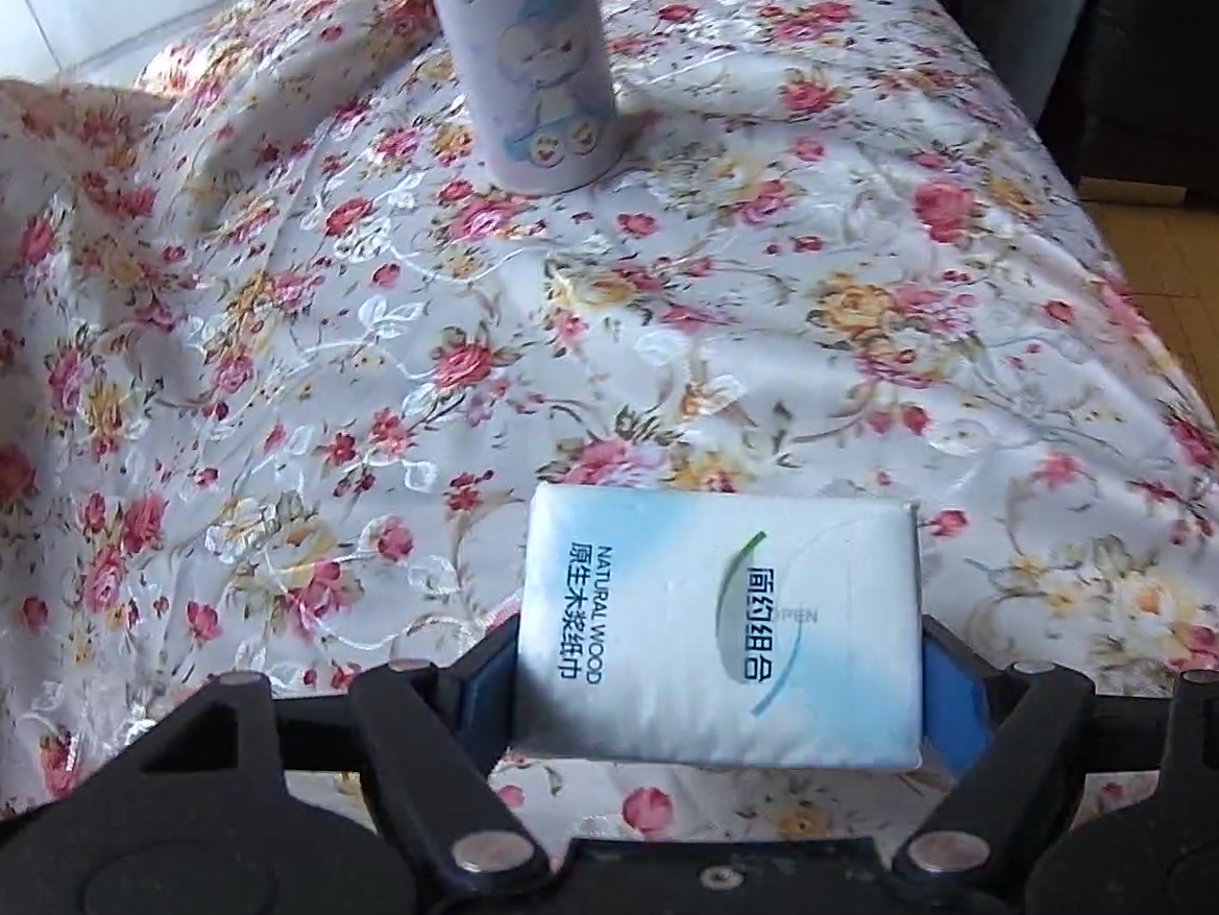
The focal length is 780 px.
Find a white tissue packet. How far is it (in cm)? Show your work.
Pixel: (685, 625)
Endpoints: (520, 620), (920, 638)
Size in the image = sqrt((920 - 520)^2 + (638 - 620)^2) = 400 px
True size ≈ 6.7 cm
Depth = focal length * true size / size in the image = 780 * 6.7 / 400 = 13.1 cm
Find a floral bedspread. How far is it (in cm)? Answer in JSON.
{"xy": [227, 376], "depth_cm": 25.9}
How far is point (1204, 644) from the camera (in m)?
0.179
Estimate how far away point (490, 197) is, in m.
0.300
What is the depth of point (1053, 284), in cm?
24.3
